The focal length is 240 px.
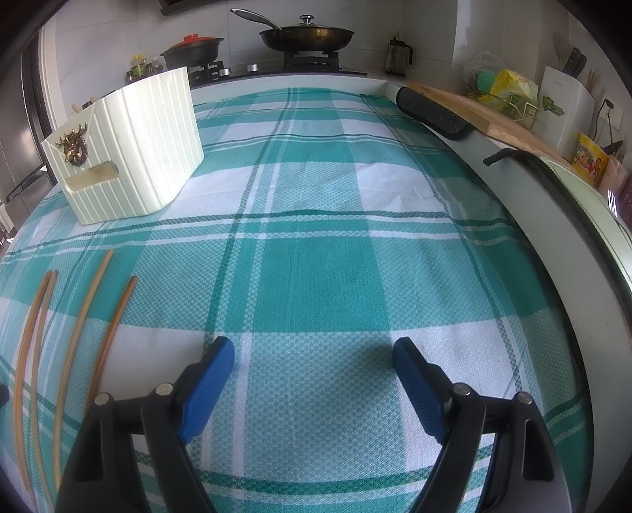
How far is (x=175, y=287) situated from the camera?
0.457 ft

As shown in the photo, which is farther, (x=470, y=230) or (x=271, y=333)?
(x=470, y=230)

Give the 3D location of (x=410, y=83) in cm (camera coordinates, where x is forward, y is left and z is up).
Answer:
(35.7, -20.4, 39.4)

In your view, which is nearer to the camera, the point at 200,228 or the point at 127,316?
the point at 127,316

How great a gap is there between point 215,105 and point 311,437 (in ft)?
2.107

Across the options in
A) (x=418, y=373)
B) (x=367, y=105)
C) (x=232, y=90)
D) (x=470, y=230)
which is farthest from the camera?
(x=232, y=90)

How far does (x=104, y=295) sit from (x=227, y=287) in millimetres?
106

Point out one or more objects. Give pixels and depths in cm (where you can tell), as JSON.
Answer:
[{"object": "black roll", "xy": [432, 112], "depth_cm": 27.9}, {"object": "box", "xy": [130, 145], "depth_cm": 13.4}, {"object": "wooden board", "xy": [481, 115], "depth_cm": 19.7}, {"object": "pot", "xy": [194, 47]}, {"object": "pan", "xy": [308, 35]}, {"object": "chopsticks", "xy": [77, 328]}]

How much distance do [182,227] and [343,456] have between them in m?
0.189

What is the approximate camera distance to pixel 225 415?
95 mm

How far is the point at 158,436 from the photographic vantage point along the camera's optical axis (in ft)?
0.144

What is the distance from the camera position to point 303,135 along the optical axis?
0.935 feet

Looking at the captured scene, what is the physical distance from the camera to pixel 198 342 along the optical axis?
0.386ft

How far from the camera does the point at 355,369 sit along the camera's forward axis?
0.110m

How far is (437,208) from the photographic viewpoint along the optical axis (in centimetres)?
18.8

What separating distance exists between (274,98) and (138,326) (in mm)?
558

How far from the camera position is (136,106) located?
11.7 centimetres

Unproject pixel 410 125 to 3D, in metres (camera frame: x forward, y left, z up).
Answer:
(0.348, -0.175, 0.262)
